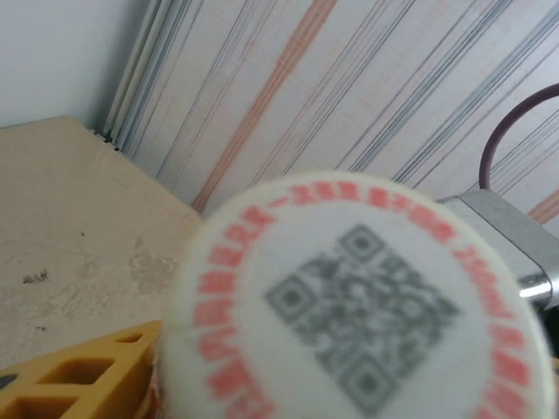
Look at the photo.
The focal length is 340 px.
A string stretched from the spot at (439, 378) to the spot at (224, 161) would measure 28 in.
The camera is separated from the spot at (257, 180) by 29 in.
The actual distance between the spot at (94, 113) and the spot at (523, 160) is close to 35 in.
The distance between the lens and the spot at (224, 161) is 29 in.
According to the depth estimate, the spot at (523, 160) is 22 in from the camera.
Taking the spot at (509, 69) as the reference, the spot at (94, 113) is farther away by 10 in.
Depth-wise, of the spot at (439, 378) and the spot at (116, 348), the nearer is the spot at (439, 378).
